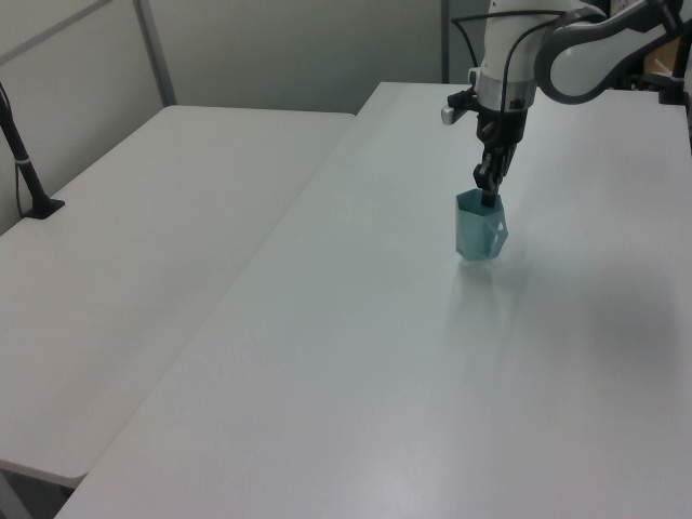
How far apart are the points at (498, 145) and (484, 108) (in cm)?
6.2
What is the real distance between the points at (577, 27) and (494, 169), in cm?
27.7
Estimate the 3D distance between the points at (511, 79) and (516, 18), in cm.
8.7
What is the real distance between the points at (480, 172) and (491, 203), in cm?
9.8
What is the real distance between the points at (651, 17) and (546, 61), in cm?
13.0
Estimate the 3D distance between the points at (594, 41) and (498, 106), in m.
0.186
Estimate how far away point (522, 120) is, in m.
1.025
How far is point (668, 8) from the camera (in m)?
0.802
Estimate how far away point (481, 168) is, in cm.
104.9
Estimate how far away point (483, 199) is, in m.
1.128
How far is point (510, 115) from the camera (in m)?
1.021
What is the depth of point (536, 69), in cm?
88.8
